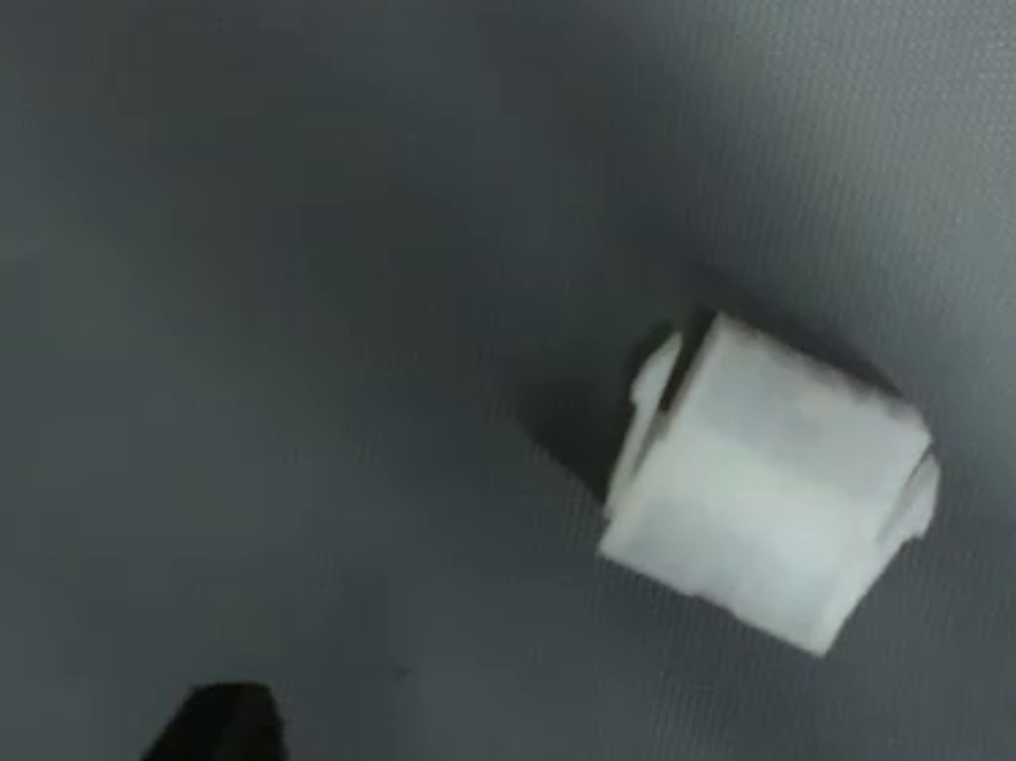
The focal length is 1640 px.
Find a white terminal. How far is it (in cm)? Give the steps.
Position in the image: (764, 496)
Edge pixels: (633, 421), (901, 547)
Size in pixels = sqrt((901 - 633)^2 + (547 - 421)^2) = 296 px
True size ≈ 2.8 cm
Distance = focal length * true size / size in pixels = 1640 * 2.8 / 296 = 15.5 cm
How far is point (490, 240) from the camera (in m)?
0.161
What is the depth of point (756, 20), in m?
0.155
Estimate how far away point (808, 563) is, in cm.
15.5
